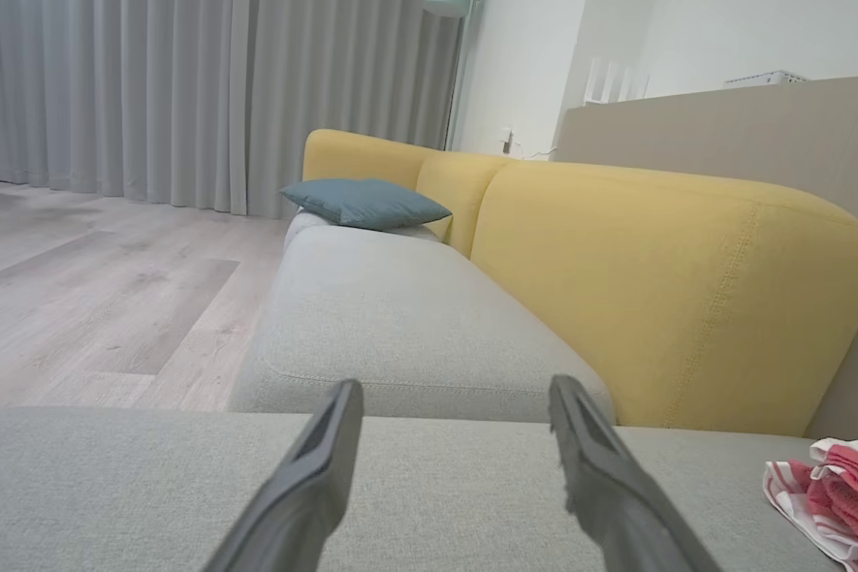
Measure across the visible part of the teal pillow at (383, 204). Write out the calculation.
Physical span ≈ 56.4 cm
Endpoints: (293, 202), (443, 206)
Span in pixels = √((443 - 293)² + (206 - 202)²) = 150 px
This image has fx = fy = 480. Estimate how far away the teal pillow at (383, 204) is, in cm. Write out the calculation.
Distance = focal length · physical span / span in pixels = 480 · 56.4 / 150 = 180.5 cm
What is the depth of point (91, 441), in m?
0.365
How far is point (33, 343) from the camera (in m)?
1.197
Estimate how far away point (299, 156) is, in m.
3.466
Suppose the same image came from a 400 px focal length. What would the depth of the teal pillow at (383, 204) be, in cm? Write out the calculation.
Distance = focal length · physical span / span in pixels = 400 · 56.4 / 150 = 150.4 cm
